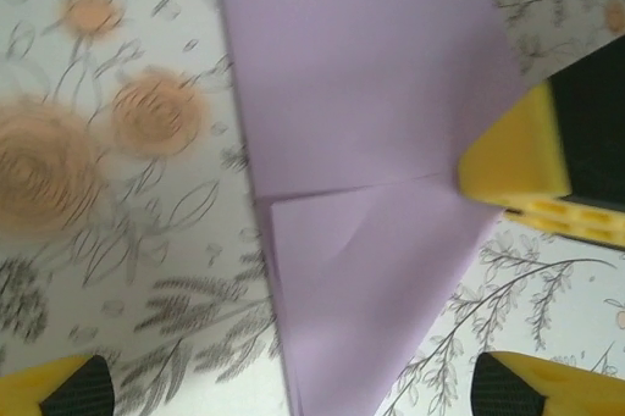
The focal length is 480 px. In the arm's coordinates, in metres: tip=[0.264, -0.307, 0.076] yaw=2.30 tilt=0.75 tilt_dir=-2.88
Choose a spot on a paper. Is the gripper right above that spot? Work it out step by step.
Paper: pixel (374, 61)
Spot straight below the gripper: (215, 348)
Gap right in the image ≈ 0.061 m
Gap up in the image ≈ 0.107 m
Image right, in the arm's axes = (cos(yaw), sin(yaw)) = (cos(2.30), sin(2.30)) = (-0.666, 0.746)
Image up, in the arm's axes = (-sin(yaw), cos(yaw)) = (-0.746, -0.666)
Move = gap right × image right + gap up × image up = 0.061 × (-0.666, 0.746) + 0.107 × (-0.746, -0.666) = (-0.120, -0.026) m
New position = tip + move = (0.264, -0.307) + (-0.120, -0.026) = (0.144, -0.333) m
Length of the move = √((-0.120)² + (-0.026)²) = 0.123 m
Lined up (within 0.02 m)? 0.123 ≥ 0.02, so no
